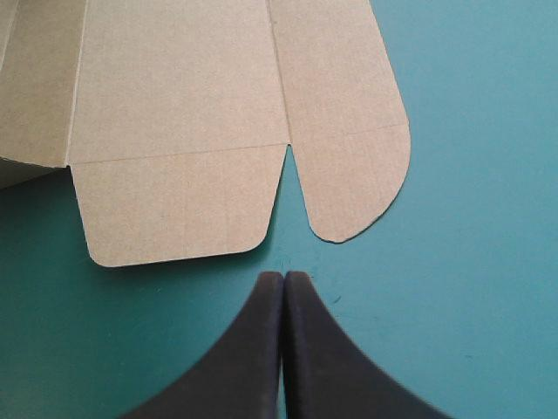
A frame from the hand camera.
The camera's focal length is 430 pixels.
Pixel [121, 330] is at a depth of 30.5 cm.
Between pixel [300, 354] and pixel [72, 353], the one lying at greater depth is pixel [72, 353].
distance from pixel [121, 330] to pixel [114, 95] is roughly 21.7 cm
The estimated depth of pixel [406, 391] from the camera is 6.8 cm.
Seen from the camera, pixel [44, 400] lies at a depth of 28.8 cm.
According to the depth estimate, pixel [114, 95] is 40.6 cm from the camera.
